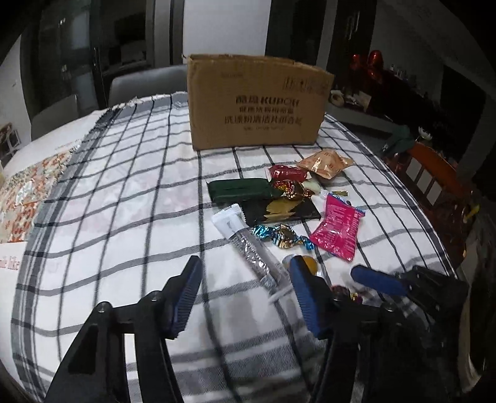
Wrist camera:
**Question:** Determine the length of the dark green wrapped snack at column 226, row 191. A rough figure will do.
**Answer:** 3 in

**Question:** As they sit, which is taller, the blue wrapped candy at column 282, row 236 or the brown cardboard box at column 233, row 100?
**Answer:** The brown cardboard box

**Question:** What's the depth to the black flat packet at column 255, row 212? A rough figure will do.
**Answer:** 8 in

